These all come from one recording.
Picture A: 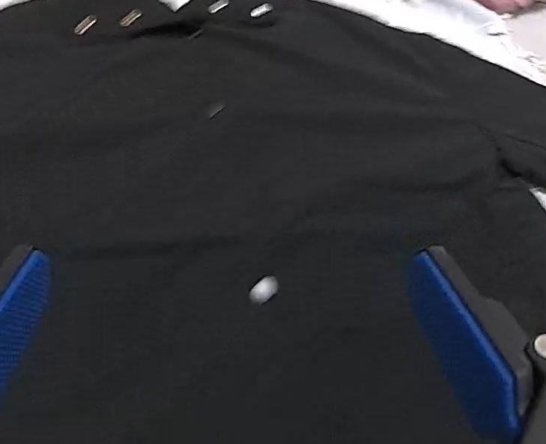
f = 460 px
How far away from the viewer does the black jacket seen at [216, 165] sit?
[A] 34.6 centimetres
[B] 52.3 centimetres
[A] 34.6 centimetres

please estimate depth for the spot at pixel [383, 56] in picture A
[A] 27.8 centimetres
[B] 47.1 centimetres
[B] 47.1 centimetres

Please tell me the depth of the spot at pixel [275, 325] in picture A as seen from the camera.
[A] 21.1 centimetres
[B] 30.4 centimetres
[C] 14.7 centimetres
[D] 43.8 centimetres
[B] 30.4 centimetres

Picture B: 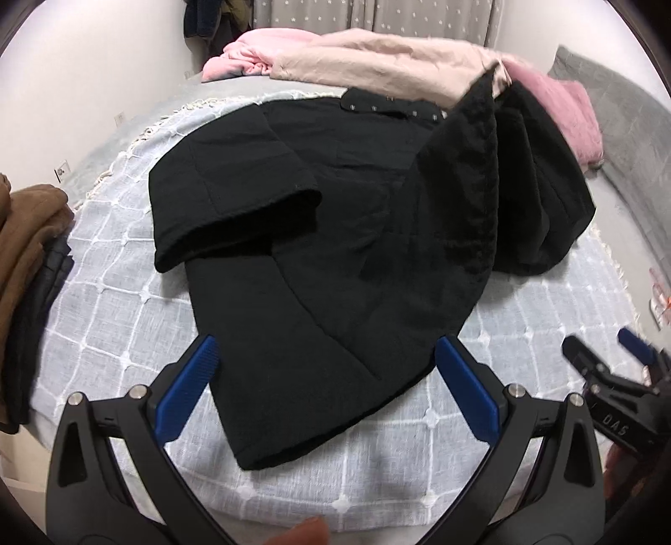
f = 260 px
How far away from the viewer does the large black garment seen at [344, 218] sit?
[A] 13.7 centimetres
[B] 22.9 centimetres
[B] 22.9 centimetres

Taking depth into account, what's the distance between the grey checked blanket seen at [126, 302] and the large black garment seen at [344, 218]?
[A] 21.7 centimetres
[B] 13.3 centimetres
[A] 21.7 centimetres

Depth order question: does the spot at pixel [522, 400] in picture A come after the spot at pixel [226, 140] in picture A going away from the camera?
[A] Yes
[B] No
[B] No

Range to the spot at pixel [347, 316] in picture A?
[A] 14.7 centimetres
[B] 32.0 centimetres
[B] 32.0 centimetres

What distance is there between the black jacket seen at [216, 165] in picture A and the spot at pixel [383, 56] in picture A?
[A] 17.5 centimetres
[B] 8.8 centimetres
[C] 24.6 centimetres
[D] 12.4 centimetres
[C] 24.6 centimetres

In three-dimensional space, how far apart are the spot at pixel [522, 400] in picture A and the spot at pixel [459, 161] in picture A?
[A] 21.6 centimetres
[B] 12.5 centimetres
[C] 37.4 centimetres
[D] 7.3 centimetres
[C] 37.4 centimetres

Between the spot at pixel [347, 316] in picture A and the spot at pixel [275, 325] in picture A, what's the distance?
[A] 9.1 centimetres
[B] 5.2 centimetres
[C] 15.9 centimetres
[B] 5.2 centimetres

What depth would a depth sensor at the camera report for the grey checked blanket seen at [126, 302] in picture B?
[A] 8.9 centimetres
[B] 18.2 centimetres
[B] 18.2 centimetres

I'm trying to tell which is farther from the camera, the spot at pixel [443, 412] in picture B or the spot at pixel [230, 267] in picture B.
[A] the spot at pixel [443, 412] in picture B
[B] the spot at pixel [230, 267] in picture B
[B] the spot at pixel [230, 267] in picture B

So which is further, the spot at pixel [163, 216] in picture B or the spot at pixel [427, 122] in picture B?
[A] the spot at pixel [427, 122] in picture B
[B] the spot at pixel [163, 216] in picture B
[A] the spot at pixel [427, 122] in picture B

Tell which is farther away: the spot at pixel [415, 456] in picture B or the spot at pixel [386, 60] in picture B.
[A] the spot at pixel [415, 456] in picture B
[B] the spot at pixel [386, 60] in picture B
[B] the spot at pixel [386, 60] in picture B

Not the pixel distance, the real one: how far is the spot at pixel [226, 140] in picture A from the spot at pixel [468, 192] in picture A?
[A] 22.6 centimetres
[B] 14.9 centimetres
[A] 22.6 centimetres

